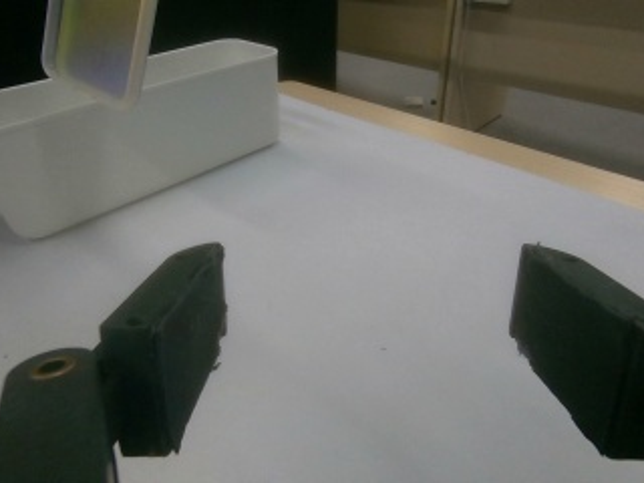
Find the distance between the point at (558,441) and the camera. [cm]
20.1 cm.
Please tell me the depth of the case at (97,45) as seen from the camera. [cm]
26.9 cm.
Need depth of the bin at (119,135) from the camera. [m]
0.349 m.
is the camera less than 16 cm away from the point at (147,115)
No.
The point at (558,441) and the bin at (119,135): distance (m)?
0.356 m.
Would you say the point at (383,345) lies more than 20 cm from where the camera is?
Yes.
